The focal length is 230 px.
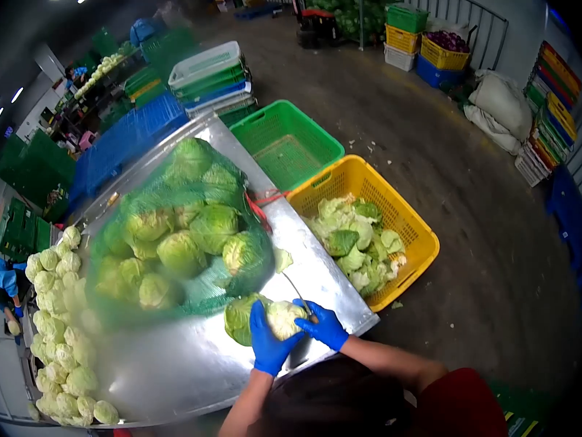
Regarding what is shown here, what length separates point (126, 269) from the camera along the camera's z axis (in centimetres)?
56.6

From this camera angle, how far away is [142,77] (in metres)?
2.182

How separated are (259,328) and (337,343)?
17.3 centimetres

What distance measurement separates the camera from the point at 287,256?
64.2cm

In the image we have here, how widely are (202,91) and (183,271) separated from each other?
145.6cm

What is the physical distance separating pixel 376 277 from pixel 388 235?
248 mm

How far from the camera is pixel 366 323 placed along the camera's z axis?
1.658ft

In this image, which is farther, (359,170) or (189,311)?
(359,170)

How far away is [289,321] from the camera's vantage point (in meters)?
0.460

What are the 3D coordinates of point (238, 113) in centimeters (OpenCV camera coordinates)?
(-45.1, -91.5, 177.1)

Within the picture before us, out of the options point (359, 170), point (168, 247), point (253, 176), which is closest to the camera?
point (168, 247)

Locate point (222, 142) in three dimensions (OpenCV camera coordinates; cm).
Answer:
(-28.8, -32.2, 87.8)

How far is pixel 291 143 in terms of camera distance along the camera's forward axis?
1416mm

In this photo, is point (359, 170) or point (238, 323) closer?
point (238, 323)

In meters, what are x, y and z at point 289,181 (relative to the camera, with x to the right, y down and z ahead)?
(-0.006, -0.213, 1.292)

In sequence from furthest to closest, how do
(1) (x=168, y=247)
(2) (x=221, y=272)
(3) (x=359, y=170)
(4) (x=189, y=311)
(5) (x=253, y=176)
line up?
(3) (x=359, y=170) → (5) (x=253, y=176) → (2) (x=221, y=272) → (1) (x=168, y=247) → (4) (x=189, y=311)

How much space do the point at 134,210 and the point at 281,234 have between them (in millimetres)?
441

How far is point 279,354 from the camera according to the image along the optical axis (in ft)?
1.317

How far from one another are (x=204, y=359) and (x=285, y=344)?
31.8 cm

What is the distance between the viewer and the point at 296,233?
671 mm

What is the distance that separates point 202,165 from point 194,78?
3.900 ft

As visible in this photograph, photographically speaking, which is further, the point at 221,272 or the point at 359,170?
the point at 359,170

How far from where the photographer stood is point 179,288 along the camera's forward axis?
0.600m
